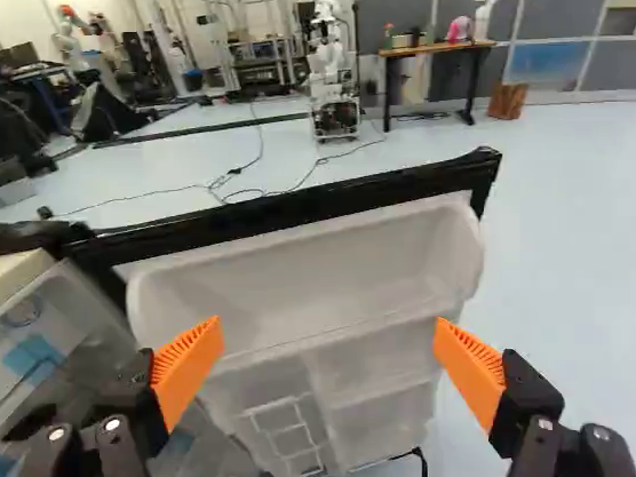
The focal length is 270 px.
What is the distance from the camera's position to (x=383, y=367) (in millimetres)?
391

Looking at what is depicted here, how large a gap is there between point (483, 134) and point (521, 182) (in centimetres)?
107.0

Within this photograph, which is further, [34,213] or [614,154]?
[34,213]

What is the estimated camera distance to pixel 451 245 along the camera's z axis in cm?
32.6

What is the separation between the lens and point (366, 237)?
319 mm

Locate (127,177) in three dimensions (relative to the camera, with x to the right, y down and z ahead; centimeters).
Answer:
(-202.8, -63.5, 306.6)

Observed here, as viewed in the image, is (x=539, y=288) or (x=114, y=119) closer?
(x=539, y=288)

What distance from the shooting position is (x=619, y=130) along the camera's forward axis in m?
2.444

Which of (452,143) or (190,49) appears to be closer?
(452,143)

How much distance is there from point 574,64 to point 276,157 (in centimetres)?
347.2

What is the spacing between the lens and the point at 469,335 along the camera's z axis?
0.492ft

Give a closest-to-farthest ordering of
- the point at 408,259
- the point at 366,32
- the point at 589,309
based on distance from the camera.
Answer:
the point at 408,259
the point at 589,309
the point at 366,32

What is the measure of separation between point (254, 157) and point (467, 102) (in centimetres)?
246.1

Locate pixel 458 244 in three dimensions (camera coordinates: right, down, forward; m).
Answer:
(0.166, 0.007, 0.316)

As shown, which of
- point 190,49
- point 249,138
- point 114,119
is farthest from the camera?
point 190,49

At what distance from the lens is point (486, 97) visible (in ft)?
10.869

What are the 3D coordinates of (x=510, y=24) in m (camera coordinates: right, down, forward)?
(2.036, -2.254, 2.923)

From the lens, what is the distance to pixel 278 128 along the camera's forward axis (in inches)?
154.36

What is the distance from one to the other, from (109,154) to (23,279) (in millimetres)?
4591

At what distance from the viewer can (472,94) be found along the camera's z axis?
10.057 ft

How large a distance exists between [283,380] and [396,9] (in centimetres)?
373.5

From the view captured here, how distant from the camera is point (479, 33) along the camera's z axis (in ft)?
8.779

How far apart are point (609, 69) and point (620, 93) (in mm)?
341
